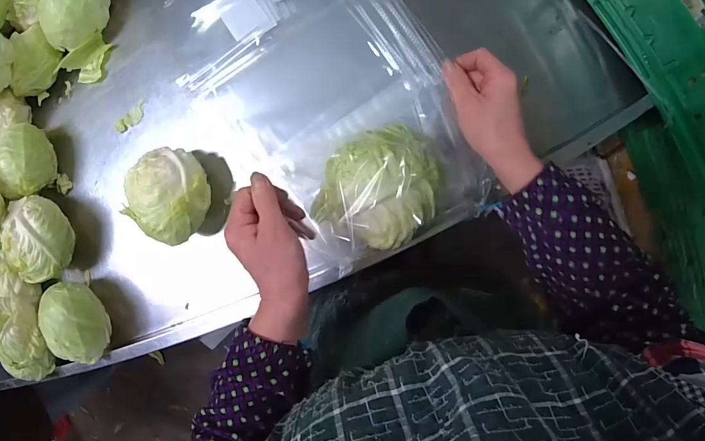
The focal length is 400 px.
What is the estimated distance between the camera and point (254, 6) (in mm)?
486

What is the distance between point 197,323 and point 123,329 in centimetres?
15.5

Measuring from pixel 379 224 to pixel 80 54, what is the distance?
0.554 meters

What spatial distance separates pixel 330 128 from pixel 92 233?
44.2 centimetres

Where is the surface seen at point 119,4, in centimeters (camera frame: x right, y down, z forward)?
(-40.9, -34.4, 51.6)

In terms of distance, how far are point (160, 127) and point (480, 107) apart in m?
0.450

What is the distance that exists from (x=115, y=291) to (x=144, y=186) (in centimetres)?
24.0

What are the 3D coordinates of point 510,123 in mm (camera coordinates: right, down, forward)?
(139, -82, 321)

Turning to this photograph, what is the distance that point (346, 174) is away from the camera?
0.399 m

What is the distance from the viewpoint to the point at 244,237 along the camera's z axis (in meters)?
0.335

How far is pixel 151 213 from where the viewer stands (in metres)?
0.427

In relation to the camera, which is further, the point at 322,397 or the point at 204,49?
the point at 204,49

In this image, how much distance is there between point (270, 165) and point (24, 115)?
47.7cm

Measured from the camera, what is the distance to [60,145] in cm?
53.8

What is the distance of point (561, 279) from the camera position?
0.341m

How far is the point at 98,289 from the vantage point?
0.546 meters

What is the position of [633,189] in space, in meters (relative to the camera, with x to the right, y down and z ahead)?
(0.673, -0.043, 0.780)

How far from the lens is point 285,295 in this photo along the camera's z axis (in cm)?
34.1

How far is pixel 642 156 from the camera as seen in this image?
2.216ft
